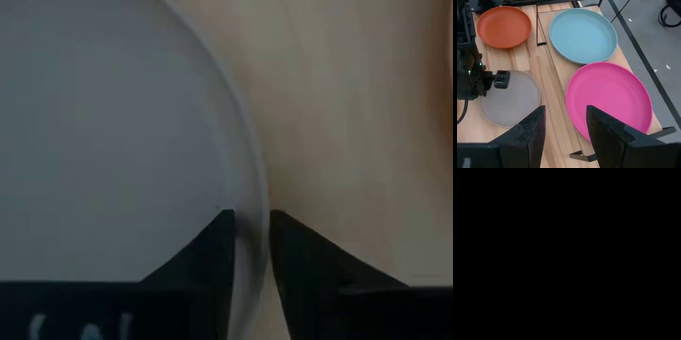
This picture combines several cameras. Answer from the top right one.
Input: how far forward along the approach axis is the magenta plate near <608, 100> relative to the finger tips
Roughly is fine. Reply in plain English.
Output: The axial distance from the jaws to the magenta plate near <608, 100> is 231mm.
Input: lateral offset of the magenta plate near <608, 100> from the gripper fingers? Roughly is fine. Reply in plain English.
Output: For the fingers to line up with the magenta plate near <608, 100>, the hand should shift 120mm right.
